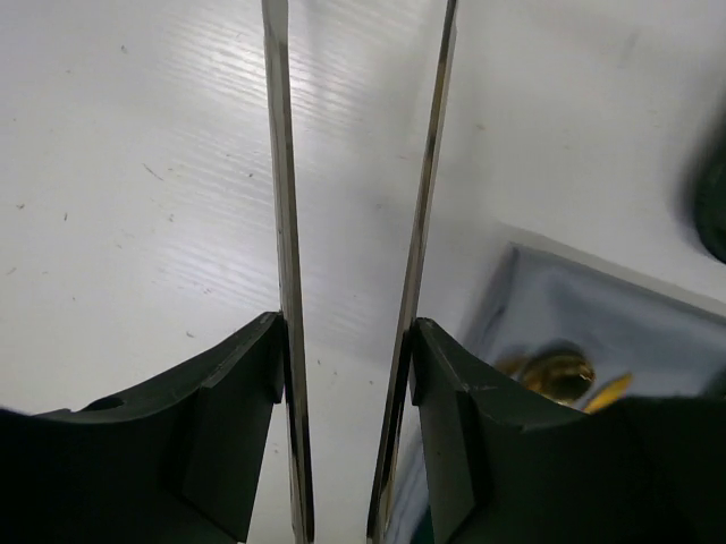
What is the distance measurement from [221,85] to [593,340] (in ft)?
0.77

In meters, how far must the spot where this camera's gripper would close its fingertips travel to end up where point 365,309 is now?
0.10

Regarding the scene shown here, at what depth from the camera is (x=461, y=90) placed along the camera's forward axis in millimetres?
208

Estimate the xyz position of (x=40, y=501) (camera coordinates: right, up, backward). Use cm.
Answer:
(-3.4, -2.3, -4.6)

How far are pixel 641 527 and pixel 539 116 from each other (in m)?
0.21

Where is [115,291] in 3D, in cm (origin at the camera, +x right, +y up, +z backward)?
(-13.9, -0.9, -24.9)

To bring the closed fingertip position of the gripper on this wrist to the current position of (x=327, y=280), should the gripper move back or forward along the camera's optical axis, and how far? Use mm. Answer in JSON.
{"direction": "forward", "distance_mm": 94}

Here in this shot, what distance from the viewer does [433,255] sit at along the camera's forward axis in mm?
236

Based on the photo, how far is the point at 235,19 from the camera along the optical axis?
20.1cm

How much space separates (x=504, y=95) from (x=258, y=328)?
16.0cm

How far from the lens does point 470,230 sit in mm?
231

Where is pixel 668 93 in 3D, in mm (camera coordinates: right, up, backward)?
(142, 85, -205)

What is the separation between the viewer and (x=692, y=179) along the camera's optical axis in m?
0.22

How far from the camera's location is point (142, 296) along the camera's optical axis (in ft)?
0.82

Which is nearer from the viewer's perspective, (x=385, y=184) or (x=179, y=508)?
(x=179, y=508)

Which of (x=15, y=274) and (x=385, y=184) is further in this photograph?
(x=15, y=274)

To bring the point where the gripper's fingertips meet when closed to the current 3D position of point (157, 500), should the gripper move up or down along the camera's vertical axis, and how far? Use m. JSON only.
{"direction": "down", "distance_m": 0.017}

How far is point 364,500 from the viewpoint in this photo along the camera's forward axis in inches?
11.62

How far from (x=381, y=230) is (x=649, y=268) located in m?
0.14

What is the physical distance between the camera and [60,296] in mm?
251

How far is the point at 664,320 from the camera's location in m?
0.23

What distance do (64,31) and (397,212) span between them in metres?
0.18

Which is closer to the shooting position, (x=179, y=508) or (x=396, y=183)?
(x=179, y=508)

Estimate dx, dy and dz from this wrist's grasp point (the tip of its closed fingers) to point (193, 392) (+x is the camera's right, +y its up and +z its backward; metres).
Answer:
(-0.025, -0.005, 0.067)

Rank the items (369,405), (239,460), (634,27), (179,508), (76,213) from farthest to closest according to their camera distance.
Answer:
(369,405) > (76,213) > (634,27) > (239,460) > (179,508)

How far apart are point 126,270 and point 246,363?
6.72 inches

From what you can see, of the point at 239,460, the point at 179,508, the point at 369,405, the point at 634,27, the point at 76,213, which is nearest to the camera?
the point at 179,508
